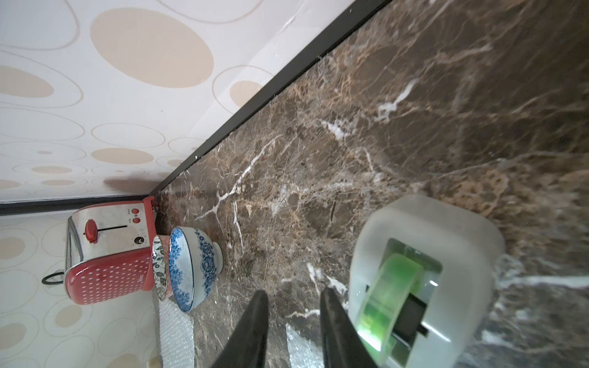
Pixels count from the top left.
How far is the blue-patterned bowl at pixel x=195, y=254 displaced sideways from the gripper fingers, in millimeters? 134 mm to the left
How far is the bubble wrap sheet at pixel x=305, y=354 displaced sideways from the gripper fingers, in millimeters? 11 mm to the right
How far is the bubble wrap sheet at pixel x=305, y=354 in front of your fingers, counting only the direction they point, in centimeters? approx. 4.7 cm
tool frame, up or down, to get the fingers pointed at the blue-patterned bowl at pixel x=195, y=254 down
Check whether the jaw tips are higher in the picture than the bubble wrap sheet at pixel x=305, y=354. yes
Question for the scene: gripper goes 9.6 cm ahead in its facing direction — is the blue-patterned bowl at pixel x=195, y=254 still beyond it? yes
